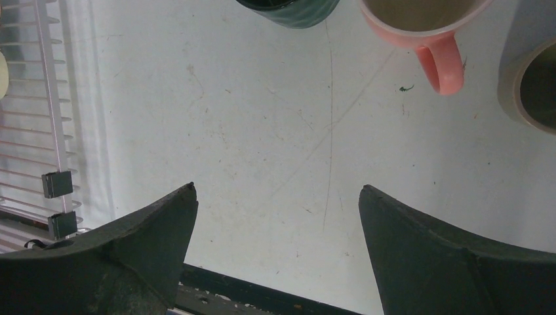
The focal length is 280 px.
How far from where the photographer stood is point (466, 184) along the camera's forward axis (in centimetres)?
25.8

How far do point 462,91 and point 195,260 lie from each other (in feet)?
1.240

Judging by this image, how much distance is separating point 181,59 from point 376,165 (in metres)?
0.255

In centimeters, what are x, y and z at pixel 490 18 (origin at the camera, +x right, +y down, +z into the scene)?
(17.1, -11.3, 22.7)

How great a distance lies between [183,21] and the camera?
1.076ft

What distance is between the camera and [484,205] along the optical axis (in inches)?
10.07

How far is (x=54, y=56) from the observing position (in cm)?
41.5

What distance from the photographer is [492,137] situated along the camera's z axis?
243 millimetres

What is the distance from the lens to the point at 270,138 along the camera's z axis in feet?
1.045

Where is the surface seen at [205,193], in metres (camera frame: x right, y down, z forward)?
(-0.097, 0.046, 0.367)

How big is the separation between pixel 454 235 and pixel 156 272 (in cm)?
9.8

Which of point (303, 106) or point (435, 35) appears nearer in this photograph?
point (435, 35)

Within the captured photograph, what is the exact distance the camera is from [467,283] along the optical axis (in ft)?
0.209

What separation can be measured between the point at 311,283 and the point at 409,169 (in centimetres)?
17.6

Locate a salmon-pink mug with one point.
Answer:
[426, 26]

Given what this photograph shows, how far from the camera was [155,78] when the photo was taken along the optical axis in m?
0.359

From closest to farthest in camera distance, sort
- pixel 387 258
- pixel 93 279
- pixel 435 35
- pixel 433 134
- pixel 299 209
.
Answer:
pixel 93 279, pixel 387 258, pixel 435 35, pixel 433 134, pixel 299 209

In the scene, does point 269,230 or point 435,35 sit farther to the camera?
point 269,230
